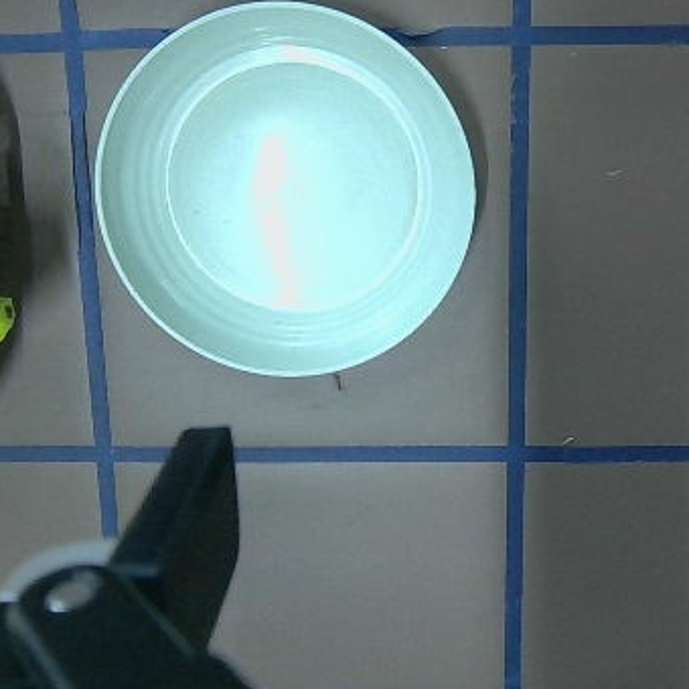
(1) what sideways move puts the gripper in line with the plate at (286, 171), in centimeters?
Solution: It's 10.7 cm left.
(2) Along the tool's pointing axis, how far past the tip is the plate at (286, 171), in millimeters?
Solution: Around 352 mm to go.
